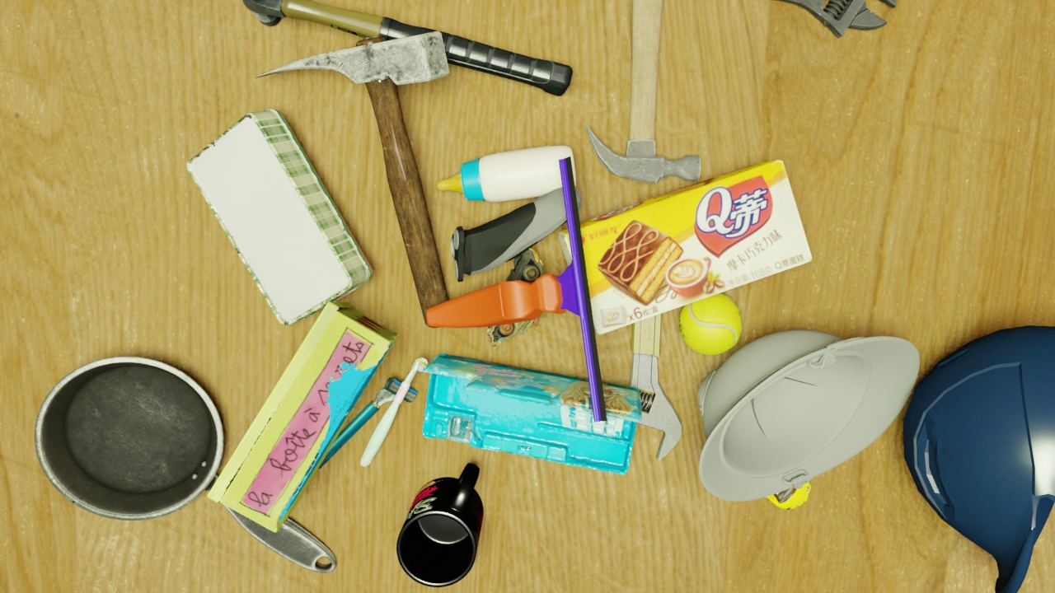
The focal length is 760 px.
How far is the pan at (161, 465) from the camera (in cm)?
84.0
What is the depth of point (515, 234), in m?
0.76
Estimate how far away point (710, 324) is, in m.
0.77
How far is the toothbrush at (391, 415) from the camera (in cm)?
82.6
